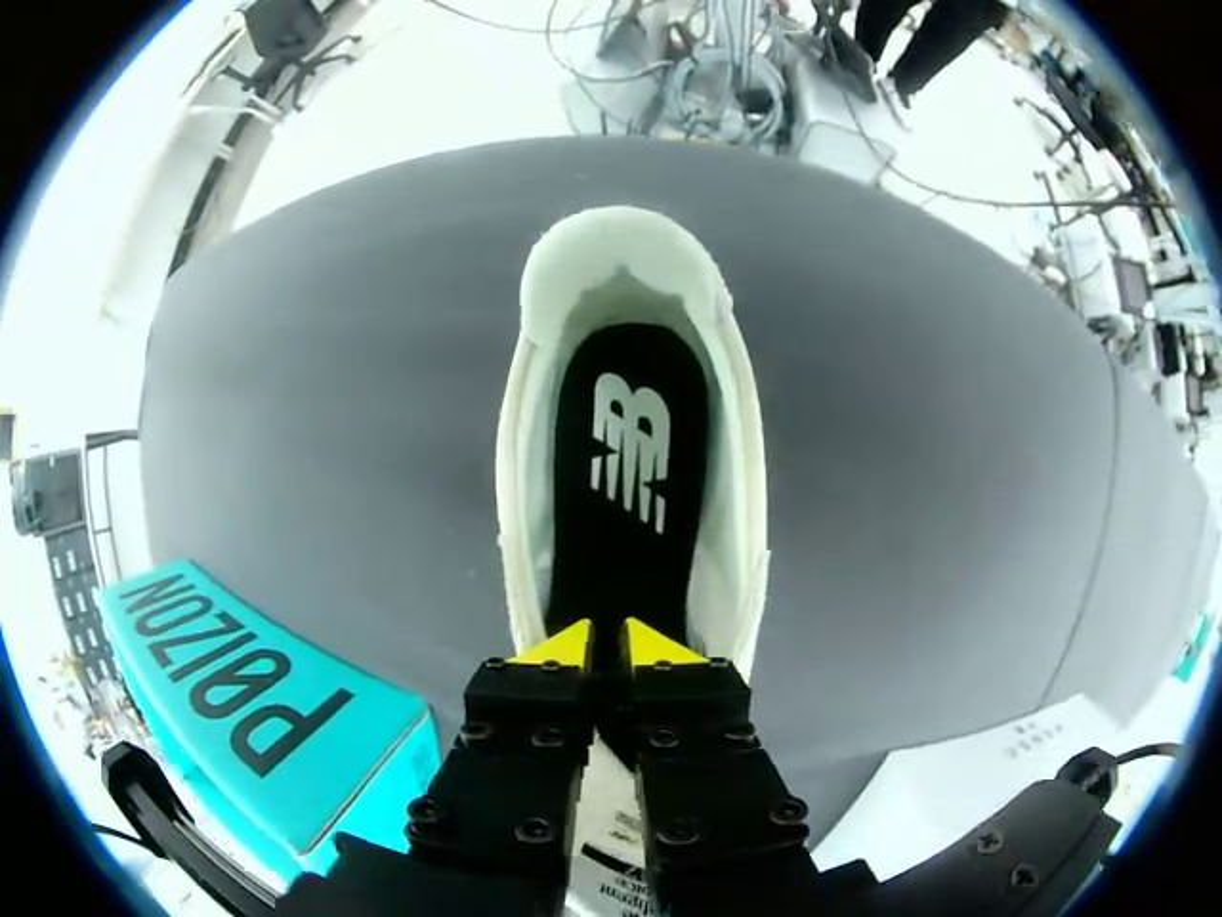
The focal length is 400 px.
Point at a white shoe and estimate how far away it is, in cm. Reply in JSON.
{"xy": [631, 434], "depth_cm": 15.0}
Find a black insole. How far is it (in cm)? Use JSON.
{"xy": [634, 392], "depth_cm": 14.6}
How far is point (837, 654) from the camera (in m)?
0.190
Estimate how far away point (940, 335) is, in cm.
16.6
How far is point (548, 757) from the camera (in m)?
0.061
